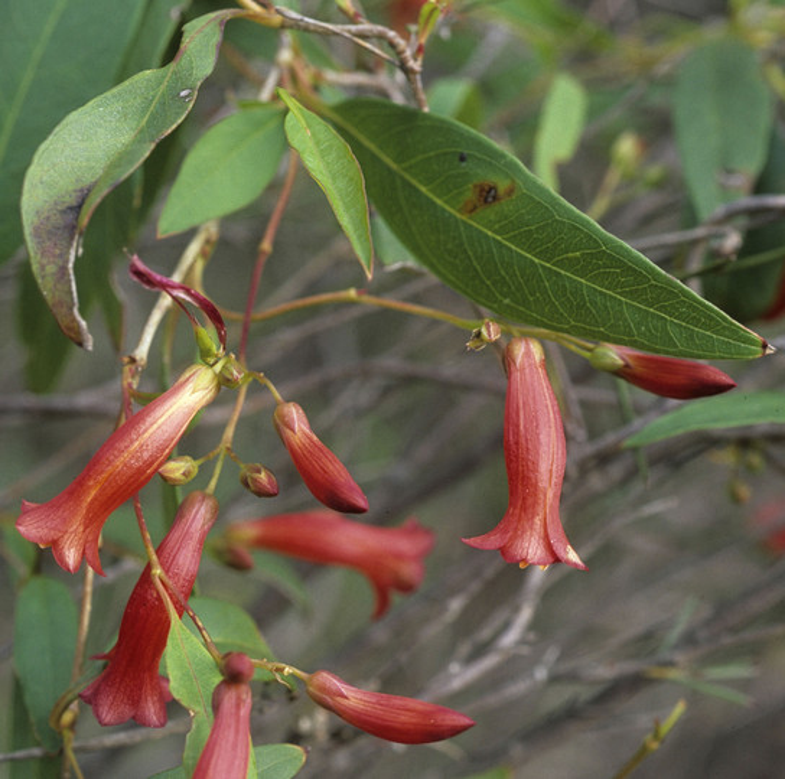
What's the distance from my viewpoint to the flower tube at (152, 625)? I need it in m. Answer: 0.214
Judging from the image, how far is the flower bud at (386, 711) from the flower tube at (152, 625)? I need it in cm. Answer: 3.8
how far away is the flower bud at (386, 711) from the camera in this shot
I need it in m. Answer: 0.211
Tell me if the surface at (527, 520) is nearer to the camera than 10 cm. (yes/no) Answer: No.
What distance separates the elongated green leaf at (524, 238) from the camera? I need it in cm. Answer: 22.0
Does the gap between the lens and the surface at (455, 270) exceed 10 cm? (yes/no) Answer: Yes.
